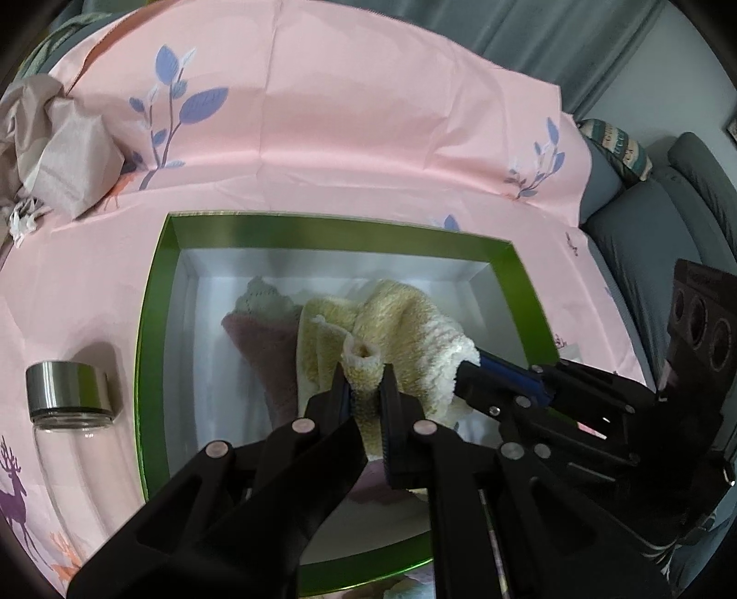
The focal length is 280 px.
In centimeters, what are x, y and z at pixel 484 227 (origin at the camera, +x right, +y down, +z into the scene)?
(15.4, -10.0, 34.9)

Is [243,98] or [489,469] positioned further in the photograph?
[243,98]

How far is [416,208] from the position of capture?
1.026 feet

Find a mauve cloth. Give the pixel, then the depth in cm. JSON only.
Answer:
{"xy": [263, 341], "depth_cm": 17.3}

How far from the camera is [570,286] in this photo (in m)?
0.379

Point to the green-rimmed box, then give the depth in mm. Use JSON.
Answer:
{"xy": [151, 321], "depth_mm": 109}

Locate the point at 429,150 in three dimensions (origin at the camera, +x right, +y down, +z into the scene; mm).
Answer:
(88, -223, 368)

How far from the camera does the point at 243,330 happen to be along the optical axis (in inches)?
6.83

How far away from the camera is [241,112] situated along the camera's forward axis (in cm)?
23.7

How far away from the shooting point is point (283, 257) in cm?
18.9

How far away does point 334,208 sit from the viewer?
0.268 metres

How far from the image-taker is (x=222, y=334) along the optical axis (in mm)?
175

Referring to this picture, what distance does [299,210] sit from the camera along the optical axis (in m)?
0.250

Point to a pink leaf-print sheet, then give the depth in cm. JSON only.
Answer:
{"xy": [346, 139], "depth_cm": 31.7}

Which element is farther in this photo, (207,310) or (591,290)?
(591,290)

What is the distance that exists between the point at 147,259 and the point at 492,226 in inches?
15.84

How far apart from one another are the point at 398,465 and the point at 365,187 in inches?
11.76

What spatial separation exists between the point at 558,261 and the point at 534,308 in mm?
275

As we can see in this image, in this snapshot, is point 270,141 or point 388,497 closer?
point 388,497

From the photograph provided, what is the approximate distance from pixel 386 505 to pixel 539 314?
0.186 meters

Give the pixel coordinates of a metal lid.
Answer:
(68, 401)
